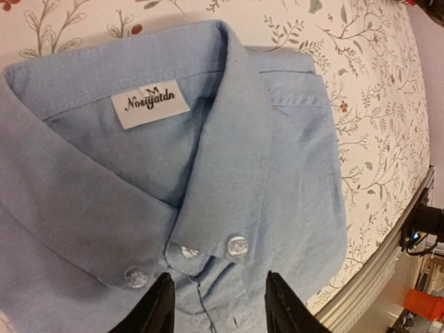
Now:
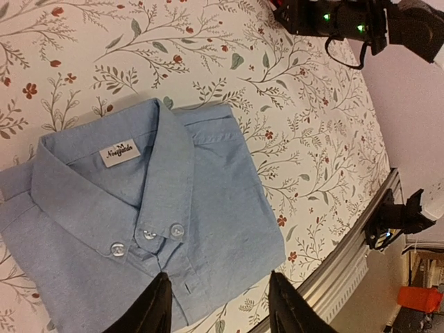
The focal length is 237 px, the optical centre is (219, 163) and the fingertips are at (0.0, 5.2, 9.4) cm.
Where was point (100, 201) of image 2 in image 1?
[106, 193]
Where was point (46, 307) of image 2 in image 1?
out of view
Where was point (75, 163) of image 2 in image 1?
[64, 117]
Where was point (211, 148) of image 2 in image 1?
[288, 113]
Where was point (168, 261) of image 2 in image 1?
[213, 287]
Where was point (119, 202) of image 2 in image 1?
[143, 196]
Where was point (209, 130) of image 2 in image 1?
[288, 87]
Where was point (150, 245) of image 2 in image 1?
[189, 265]
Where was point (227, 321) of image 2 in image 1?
out of view
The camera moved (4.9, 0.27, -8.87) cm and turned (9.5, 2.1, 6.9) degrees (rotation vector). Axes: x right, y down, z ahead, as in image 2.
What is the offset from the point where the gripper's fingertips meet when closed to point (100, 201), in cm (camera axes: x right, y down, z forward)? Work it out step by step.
Match in image 1: (106, 193)
Lens distortion: large, but it has little effect on this depth
Corrected for the turn = (106, 193) rotated by (-9.5, -2.1, -6.9) degrees = (97, 250)
Shift in y = 250 - 201 = 49 px
Pixels from centre = 250 - 163 = 87 px
Depth = (focal length * move down - pixels from centre * move ahead) / shift = (237 * 0.27 - 87 * (-8.87)) / 49 = (63.99 - (-771.69)) / 49 = 835.68 / 49 = 17.1 cm
Right of the camera ≈ -9.5 cm
Down from the camera ≈ 3.1 cm
Offset = (right, down, depth) - fingertips = (-9.5, 3.1, 17.1) - (0.0, 5.2, 9.4) = (-9.5, -2.1, 7.7) cm
Between the fingers? no
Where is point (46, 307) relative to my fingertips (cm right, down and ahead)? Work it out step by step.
Match in image 1: out of view, so can't triangulate
Estimated depth ≈ 14.3 cm
Right of the camera ≈ -15.3 cm
Down from the camera ≈ 12.8 cm
Offset = (right, down, depth) - fingertips = (-15.3, 12.8, 14.3) - (0.0, 5.2, 9.4) = (-15.3, 7.6, 4.9) cm
Between the fingers? no
